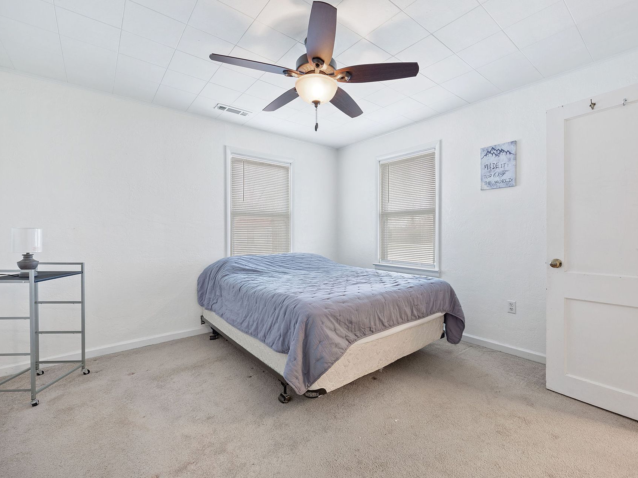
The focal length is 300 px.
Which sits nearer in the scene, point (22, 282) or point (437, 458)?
point (437, 458)

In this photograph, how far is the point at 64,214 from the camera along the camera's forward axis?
2.77 meters

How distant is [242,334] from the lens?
2536 mm

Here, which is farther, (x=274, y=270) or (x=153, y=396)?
(x=274, y=270)

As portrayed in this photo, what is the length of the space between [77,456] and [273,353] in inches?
43.4

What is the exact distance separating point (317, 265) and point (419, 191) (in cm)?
156

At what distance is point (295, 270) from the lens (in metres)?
3.43

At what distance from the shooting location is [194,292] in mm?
3455

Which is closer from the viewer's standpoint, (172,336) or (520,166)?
(520,166)

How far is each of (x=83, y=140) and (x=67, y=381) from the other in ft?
6.79

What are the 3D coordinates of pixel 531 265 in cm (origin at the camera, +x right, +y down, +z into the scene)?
(193, 24, 264)

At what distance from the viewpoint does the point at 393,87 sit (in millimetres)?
2703

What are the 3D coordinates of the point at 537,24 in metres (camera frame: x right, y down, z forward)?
(1.41, -1.38, 1.87)

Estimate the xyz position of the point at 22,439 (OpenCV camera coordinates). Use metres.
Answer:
(-1.65, 1.12, 1.74)

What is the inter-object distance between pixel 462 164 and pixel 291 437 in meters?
2.95

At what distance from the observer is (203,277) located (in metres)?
3.42

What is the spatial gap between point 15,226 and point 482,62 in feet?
13.2

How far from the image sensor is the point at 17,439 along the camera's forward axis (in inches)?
68.2

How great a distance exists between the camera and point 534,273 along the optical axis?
2619 millimetres

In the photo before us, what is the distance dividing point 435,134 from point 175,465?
3633mm

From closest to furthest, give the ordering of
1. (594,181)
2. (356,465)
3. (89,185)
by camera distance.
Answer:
(356,465) < (594,181) < (89,185)

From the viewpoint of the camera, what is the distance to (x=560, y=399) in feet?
6.53

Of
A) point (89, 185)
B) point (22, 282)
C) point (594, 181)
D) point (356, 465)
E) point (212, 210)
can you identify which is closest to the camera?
point (356, 465)
